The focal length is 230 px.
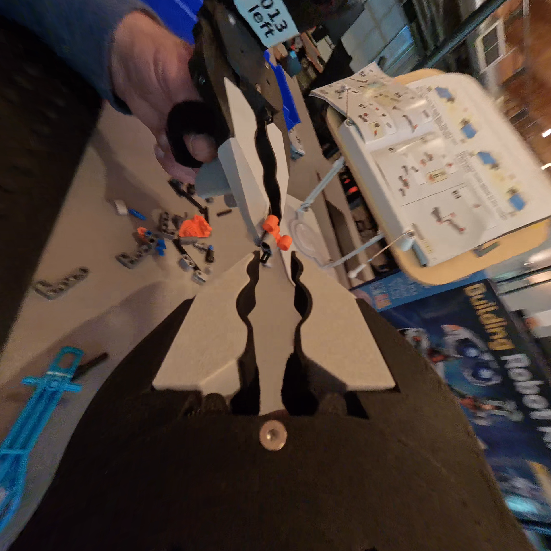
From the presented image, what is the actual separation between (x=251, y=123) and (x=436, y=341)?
1.197 feet

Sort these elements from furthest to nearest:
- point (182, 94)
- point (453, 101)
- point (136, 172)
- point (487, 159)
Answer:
point (453, 101)
point (487, 159)
point (136, 172)
point (182, 94)

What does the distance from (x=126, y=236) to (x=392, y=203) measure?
31.9 cm

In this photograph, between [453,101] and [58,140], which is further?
[453,101]

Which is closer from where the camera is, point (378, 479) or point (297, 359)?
point (378, 479)

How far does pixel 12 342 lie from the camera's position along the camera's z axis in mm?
144

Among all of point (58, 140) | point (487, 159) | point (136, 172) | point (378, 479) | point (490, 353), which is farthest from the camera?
point (487, 159)

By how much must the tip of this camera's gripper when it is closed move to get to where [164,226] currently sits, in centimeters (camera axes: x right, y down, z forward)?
(-12.0, -3.7, 9.4)

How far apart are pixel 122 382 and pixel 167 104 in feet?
0.635

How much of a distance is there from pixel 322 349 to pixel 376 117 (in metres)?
0.392

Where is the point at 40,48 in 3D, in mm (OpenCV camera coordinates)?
(-223, -215, 220)

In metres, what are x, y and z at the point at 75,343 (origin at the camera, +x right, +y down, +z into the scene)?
(-0.142, 0.049, 0.164)

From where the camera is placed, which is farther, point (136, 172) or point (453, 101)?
point (453, 101)

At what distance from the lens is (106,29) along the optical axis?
168 mm

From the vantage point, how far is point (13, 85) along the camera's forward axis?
7.45 inches

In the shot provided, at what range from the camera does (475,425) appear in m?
0.279

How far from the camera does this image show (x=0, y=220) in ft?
0.490

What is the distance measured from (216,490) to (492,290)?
0.408 m

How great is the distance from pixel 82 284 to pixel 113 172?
5.10 inches

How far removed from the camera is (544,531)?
0.224 meters

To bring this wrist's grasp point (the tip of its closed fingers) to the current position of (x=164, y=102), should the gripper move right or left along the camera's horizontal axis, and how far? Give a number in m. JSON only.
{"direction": "left", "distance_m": 0.083}

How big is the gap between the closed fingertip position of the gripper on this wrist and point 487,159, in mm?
413

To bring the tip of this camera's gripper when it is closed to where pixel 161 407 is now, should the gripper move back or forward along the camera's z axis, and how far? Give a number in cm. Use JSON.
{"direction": "back", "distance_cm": 9.5}

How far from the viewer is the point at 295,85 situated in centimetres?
116.9

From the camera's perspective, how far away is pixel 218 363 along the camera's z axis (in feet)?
0.224

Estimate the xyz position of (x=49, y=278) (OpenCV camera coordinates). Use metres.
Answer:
(-0.166, 0.002, 0.170)

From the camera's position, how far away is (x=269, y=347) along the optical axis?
0.292m
